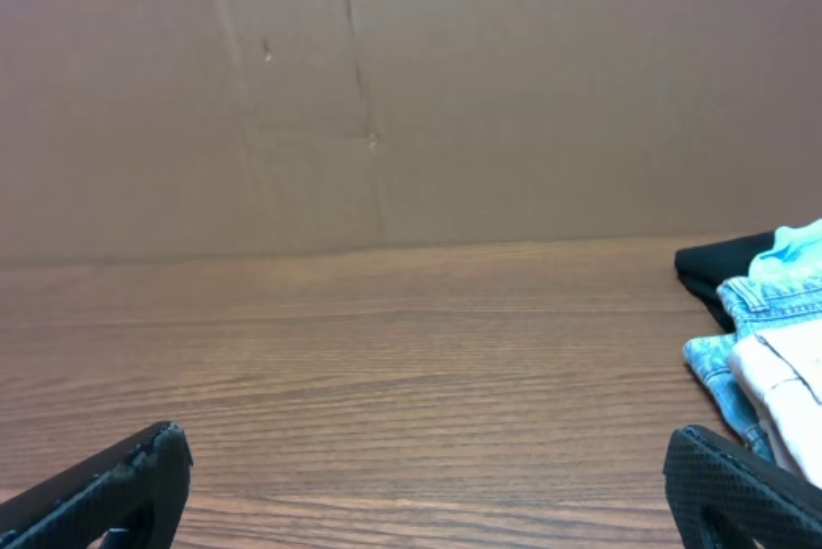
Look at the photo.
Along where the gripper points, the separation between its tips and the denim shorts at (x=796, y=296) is 0.253 meters.
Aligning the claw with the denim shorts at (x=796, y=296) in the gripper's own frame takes 0.266 meters right and 0.102 meters down.
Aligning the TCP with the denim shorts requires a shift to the right.
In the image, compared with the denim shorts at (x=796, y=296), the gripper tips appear lower.
